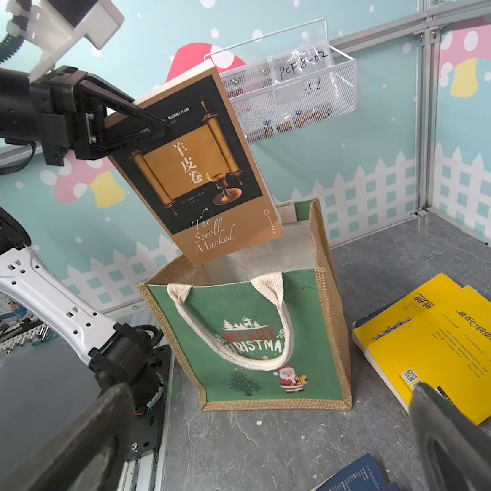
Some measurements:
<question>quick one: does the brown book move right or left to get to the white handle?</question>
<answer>right</answer>
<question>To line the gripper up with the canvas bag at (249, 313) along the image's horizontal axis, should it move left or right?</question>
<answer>left</answer>
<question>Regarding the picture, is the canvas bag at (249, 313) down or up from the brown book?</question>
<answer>down</answer>
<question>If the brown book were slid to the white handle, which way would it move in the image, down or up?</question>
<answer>down</answer>
